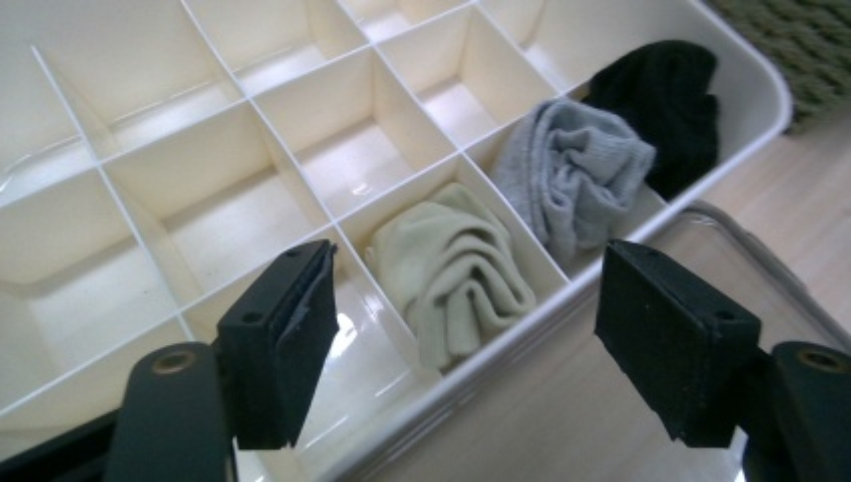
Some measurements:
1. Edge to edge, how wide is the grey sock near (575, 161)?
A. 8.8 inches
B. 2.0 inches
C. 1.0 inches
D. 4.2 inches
B. 2.0 inches
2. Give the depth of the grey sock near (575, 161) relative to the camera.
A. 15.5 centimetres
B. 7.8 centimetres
A. 15.5 centimetres
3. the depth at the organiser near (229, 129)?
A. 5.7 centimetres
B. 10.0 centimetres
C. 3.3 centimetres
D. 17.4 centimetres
D. 17.4 centimetres
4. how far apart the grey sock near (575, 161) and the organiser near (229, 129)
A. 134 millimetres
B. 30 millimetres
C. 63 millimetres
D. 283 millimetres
A. 134 millimetres
